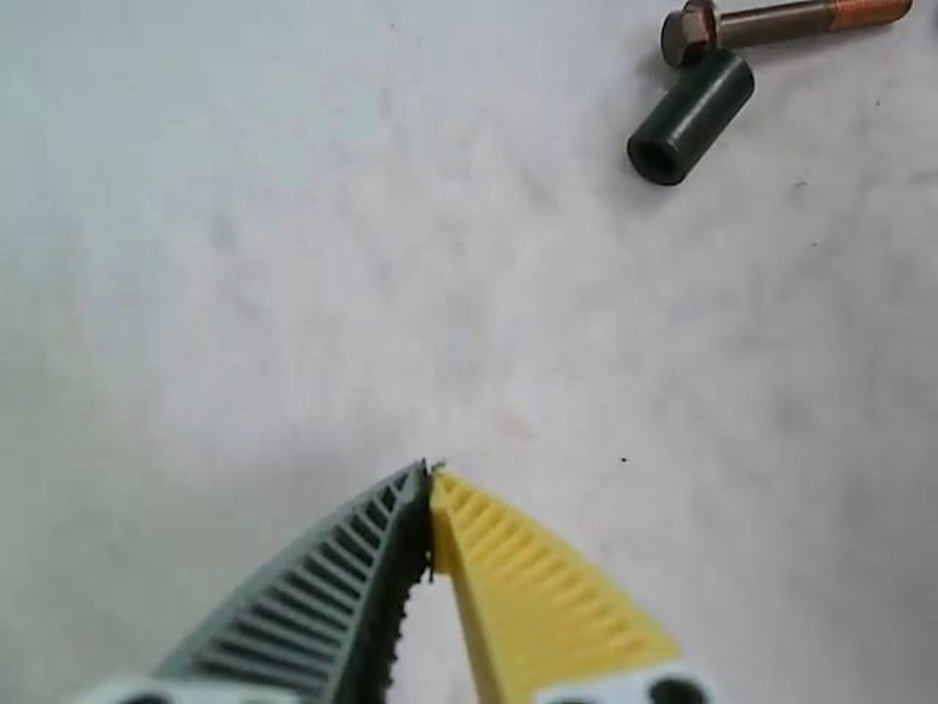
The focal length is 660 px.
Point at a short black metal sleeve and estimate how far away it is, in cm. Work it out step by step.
Position in the image: (711, 91)
Opposite edges: (643, 174), (739, 57)
Apparent size = √((739 - 643)² + (174 - 57)²) = 151 px
Real size ≈ 3.8 cm
Distance = focal length · real size / apparent size = 660 · 3.8 / 151 = 16.6 cm
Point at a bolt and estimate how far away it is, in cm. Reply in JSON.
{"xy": [695, 30], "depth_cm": 17.9}
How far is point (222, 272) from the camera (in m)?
0.17
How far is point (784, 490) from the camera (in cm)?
15.3
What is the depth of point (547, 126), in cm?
18.7
